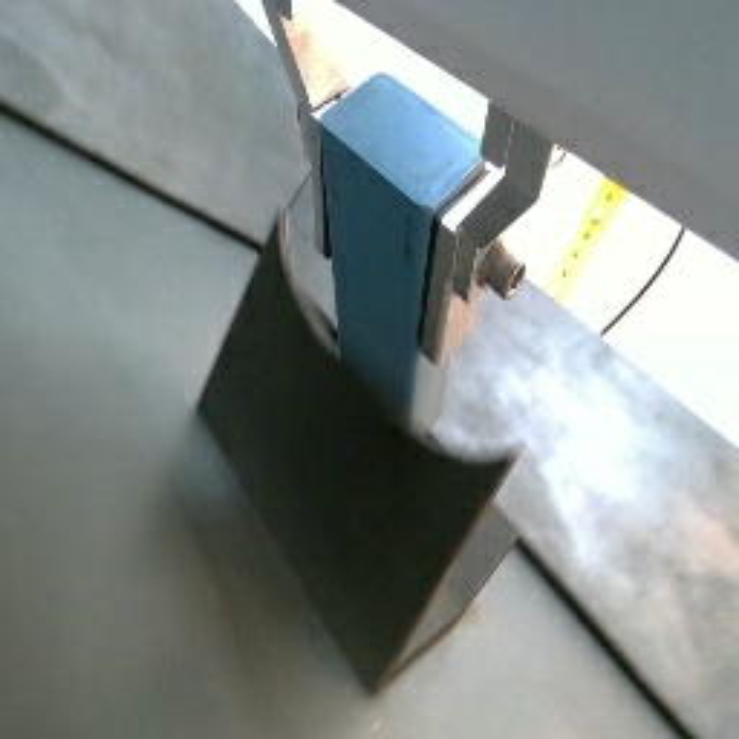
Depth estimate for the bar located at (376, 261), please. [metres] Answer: The bar located at (376, 261) sits about 0.133 m away.
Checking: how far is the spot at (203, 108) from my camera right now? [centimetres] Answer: Roughly 45.1 cm from the viewpoint.
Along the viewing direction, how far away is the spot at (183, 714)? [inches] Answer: 4.1 in.
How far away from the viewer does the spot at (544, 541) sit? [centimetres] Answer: The spot at (544, 541) sits about 33.5 cm away.
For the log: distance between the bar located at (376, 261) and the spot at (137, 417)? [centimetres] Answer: Estimated: 10.5 cm.
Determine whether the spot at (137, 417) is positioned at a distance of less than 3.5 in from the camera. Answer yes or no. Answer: No
